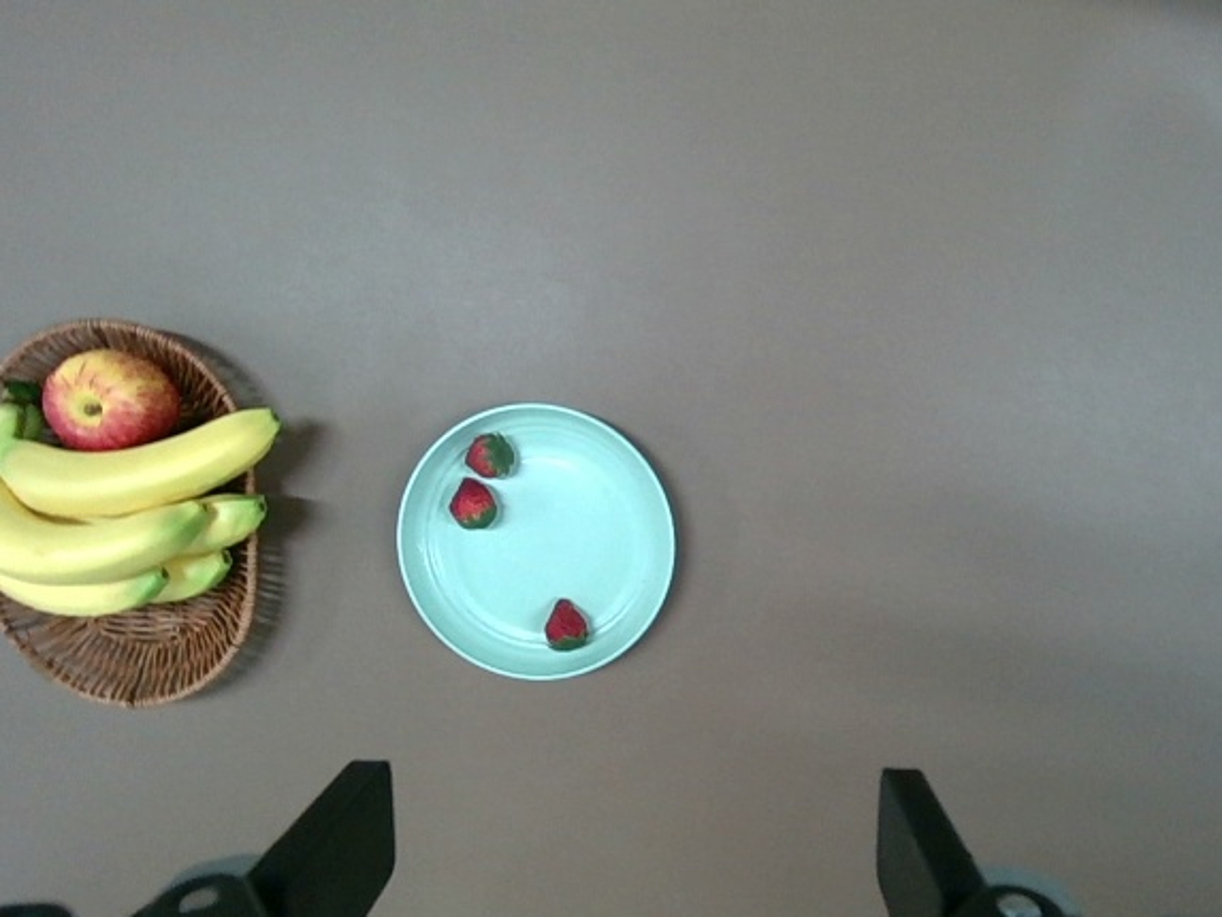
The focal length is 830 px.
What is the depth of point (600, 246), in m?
0.581
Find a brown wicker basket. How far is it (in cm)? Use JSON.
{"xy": [150, 649], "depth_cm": 61.9}
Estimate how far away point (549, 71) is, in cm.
56.6
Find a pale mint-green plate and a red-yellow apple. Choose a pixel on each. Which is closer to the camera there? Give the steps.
Pale mint-green plate: pixel (566, 544), depth ~ 60.7 cm
Red-yellow apple: pixel (109, 397), depth ~ 53.2 cm
Compare the depths: 53.2 < 60.7
Closer: red-yellow apple
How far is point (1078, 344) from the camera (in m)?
0.580
